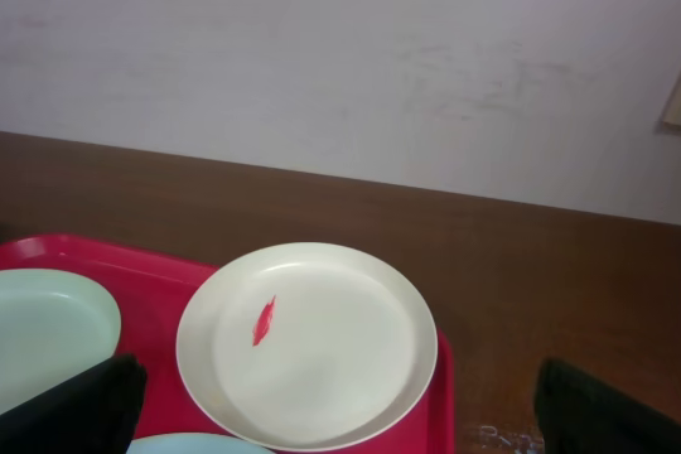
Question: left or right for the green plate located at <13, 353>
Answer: left

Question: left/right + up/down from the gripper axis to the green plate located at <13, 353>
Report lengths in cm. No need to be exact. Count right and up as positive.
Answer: (-23, -13)

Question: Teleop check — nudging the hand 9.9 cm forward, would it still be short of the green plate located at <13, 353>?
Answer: yes

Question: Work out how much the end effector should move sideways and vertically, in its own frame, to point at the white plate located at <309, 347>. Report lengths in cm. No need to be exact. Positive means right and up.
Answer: (-2, -14)

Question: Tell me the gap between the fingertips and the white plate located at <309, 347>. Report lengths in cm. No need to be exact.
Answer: 22

